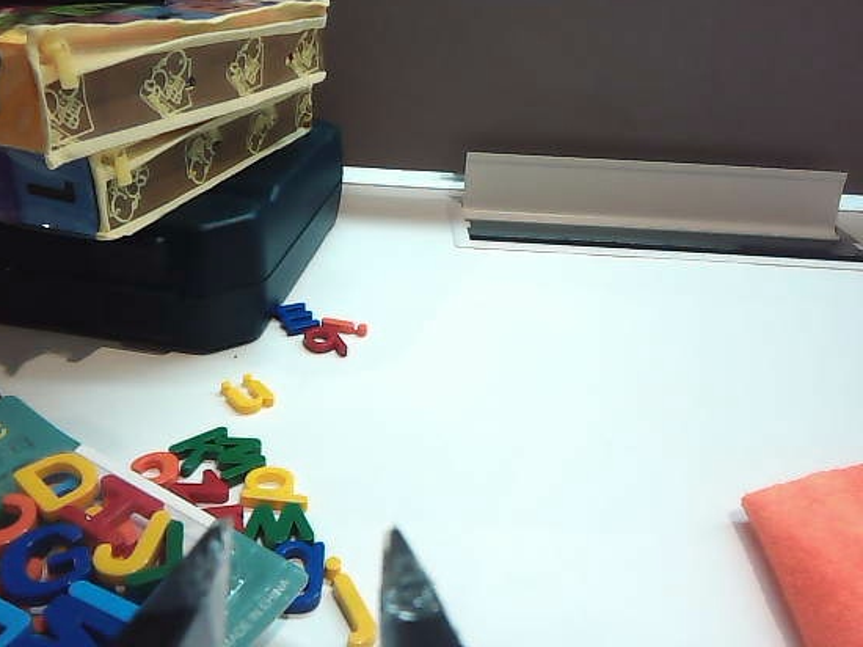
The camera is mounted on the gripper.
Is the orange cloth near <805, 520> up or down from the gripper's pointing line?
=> down
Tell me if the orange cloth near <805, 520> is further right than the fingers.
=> yes
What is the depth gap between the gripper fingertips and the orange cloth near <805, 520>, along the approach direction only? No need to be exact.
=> 16 centimetres
